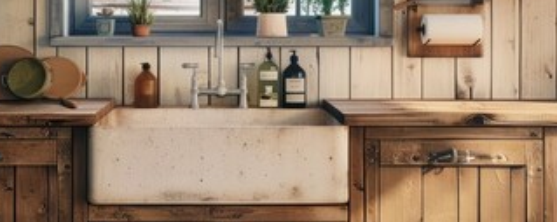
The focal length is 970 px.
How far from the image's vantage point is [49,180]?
2.86 m

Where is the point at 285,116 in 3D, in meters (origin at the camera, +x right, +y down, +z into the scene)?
(0.02, 0.02, 3.44)

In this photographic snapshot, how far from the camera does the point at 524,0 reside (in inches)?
141

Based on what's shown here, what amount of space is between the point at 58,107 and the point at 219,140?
569mm

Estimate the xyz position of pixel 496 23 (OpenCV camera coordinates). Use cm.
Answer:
(79, -32, 356)

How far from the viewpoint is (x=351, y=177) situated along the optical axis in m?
2.92

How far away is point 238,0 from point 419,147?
103 centimetres

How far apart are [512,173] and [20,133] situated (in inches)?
58.3

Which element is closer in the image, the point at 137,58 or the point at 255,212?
the point at 255,212

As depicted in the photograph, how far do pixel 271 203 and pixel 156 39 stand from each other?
0.90 meters

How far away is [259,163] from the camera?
9.35ft

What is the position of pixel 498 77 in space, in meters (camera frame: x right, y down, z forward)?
(0.80, -0.12, 3.58)

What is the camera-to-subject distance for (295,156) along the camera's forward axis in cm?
285

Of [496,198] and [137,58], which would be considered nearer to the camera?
[496,198]

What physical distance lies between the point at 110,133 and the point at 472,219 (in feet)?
3.66

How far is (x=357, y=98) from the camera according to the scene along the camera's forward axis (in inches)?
140

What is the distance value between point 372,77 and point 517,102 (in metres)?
0.51

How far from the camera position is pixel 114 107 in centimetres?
342

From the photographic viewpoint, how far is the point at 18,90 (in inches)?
131

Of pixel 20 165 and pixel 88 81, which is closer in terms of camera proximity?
pixel 20 165

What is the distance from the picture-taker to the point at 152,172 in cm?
284
